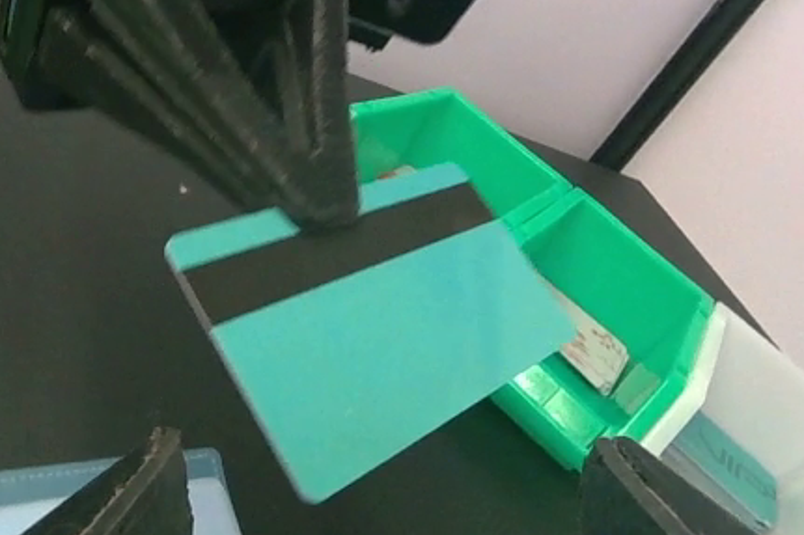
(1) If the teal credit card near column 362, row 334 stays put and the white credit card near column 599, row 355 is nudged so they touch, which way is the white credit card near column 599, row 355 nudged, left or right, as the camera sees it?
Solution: Left
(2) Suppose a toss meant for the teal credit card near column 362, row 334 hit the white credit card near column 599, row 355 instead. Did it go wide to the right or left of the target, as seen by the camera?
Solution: Right
